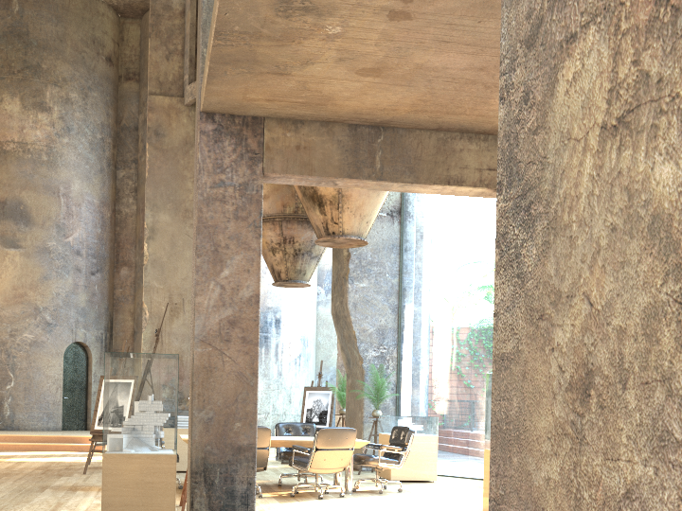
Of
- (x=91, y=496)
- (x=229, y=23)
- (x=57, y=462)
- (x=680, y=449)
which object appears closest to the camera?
(x=680, y=449)

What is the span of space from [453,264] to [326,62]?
37013 mm

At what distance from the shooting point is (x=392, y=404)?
14.6m

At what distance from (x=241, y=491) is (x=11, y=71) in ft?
54.6

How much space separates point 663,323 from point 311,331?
22.1m

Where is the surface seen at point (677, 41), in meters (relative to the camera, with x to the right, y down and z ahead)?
(0.34, -0.21, 0.91)

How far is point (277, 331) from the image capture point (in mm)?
21629

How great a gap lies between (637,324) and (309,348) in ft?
72.0

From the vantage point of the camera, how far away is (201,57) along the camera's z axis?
8.13 metres

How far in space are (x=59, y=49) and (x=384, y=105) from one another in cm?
1608

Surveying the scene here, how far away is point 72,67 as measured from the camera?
21.8 metres

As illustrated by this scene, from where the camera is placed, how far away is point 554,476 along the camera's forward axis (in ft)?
3.45

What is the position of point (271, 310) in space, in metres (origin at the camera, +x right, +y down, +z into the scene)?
(-1.80, 1.42, 21.61)

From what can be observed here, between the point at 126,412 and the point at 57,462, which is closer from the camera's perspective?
the point at 57,462

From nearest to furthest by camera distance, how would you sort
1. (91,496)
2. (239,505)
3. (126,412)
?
(239,505) < (91,496) < (126,412)

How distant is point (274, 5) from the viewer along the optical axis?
19.7ft

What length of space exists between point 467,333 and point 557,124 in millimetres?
32188

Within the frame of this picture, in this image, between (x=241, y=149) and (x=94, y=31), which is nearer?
(x=241, y=149)

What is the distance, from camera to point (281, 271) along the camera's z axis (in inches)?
681

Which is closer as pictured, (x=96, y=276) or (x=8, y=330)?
(x=8, y=330)

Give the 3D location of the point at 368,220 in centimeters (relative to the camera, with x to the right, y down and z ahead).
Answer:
(41, -50, 1293)

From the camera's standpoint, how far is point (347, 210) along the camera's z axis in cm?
1268

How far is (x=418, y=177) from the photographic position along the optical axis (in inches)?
331
